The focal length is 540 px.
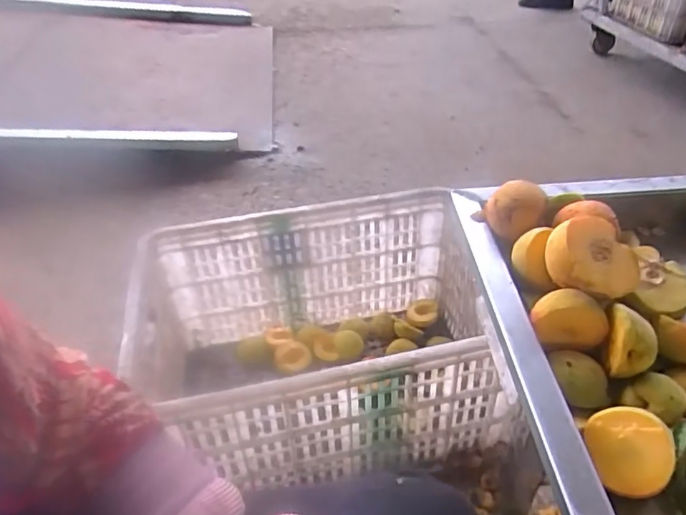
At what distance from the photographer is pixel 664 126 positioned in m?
1.533

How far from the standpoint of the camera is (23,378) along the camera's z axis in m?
0.239

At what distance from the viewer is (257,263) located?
91.4 cm

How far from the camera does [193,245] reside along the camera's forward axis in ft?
2.855

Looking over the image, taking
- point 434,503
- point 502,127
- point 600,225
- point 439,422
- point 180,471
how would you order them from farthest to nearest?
point 502,127 > point 439,422 > point 600,225 > point 434,503 > point 180,471

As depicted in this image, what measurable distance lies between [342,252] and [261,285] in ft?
0.491

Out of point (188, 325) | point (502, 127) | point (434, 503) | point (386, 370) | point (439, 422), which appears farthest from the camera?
point (502, 127)

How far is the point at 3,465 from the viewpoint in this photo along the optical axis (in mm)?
231

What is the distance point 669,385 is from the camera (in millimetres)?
398

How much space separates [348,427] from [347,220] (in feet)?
1.118

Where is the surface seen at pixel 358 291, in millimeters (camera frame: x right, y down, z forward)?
(28, 61, 991)

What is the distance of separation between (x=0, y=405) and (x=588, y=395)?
0.381m

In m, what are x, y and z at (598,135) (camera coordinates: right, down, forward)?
(0.744, -0.355, 1.567)

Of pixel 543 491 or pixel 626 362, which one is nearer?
pixel 626 362

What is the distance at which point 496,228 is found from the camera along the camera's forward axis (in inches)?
20.56

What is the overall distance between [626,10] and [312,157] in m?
1.156

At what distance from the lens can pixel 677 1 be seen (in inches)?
61.74

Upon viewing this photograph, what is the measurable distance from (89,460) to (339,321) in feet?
2.508

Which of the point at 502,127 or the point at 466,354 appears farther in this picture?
the point at 502,127

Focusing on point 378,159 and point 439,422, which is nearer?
point 439,422

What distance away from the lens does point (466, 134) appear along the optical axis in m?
1.698

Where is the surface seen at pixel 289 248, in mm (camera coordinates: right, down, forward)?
(-89, -15, 910)

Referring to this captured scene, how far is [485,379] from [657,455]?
34.2 cm
